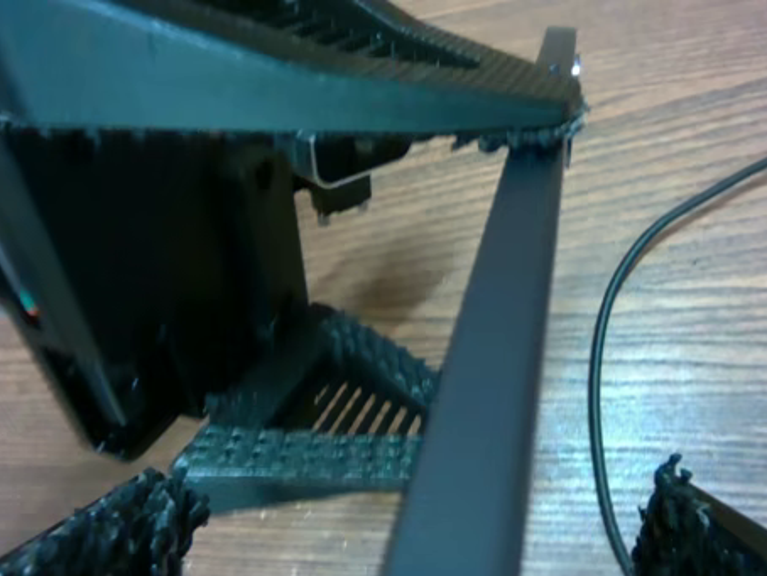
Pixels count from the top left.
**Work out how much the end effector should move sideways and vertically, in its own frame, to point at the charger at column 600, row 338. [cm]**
Right by 8.0 cm; down by 4.6 cm.

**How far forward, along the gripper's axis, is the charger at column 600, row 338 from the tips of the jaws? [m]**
~0.145 m.

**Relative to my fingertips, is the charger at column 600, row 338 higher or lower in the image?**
Higher.

